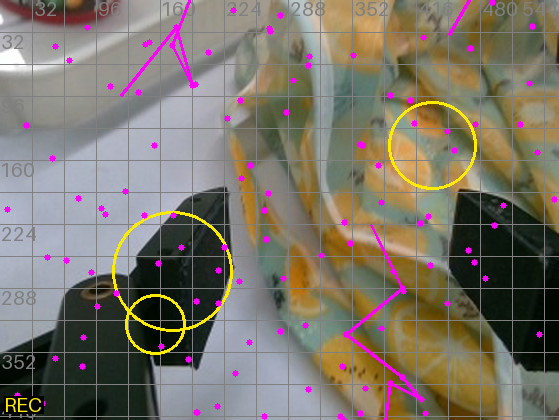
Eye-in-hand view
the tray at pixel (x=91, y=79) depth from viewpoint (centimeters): 17
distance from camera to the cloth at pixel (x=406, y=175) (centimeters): 21
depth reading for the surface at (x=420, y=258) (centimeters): 14
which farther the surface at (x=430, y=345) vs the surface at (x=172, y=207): surface at (x=172, y=207)
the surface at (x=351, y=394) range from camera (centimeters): 14
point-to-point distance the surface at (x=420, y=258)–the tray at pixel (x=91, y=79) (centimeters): 16
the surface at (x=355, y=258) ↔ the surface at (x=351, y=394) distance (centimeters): 5
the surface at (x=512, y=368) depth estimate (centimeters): 13
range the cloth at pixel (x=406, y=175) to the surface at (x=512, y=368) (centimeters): 11
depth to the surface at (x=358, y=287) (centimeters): 15
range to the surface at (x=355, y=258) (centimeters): 15
